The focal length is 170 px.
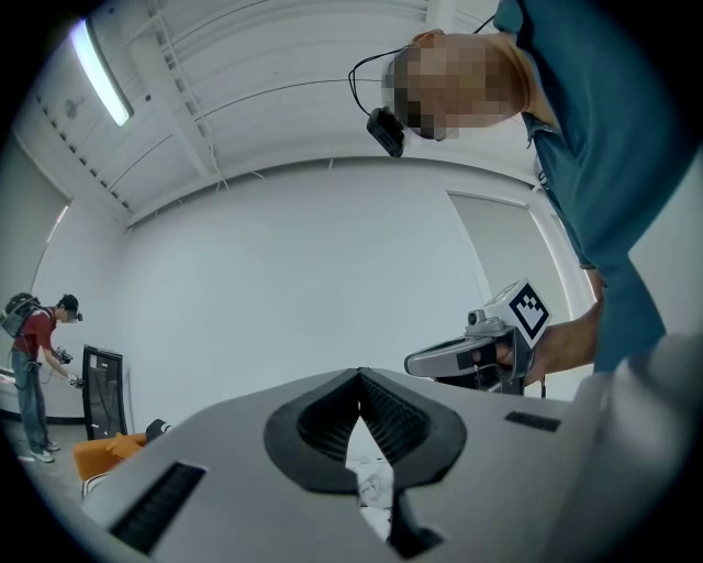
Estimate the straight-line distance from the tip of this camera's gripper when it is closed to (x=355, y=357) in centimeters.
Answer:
69.5

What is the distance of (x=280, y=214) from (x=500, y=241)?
169.1 cm

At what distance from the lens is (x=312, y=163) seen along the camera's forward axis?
125.3cm

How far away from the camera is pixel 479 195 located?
125.3 centimetres

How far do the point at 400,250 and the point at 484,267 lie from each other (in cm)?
61.4

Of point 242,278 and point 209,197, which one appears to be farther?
point 209,197

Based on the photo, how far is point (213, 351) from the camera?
0.74 meters

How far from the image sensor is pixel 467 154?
1.10 meters

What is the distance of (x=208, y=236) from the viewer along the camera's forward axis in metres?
1.01

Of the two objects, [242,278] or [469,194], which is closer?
[242,278]

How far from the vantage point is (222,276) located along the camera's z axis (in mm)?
894

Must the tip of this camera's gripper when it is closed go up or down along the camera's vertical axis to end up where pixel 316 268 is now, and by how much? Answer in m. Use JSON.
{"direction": "up", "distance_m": 0.141}

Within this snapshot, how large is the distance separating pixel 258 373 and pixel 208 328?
1.420ft

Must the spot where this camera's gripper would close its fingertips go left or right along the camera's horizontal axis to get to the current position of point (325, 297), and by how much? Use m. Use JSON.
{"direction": "left", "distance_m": 0.152}

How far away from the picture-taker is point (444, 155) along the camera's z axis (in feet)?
3.65

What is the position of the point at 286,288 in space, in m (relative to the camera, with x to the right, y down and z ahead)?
(-0.367, 0.021, 0.862)

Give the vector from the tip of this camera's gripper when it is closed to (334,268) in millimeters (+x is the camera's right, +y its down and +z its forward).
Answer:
(-113, -140, 787)

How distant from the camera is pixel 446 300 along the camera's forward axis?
32.78 inches

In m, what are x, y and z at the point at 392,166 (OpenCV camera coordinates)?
(0.338, -1.027, 1.244)

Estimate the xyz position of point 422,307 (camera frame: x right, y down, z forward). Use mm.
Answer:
(356, 118, 821)

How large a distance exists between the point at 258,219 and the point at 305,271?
58.2cm

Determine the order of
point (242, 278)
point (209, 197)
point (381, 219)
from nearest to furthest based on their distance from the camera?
point (242, 278)
point (381, 219)
point (209, 197)

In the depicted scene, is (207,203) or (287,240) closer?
(287,240)

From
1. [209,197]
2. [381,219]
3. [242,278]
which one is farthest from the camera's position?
[209,197]

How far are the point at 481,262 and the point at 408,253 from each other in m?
0.55

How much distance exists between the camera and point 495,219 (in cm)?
116.0

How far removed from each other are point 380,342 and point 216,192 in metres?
1.87
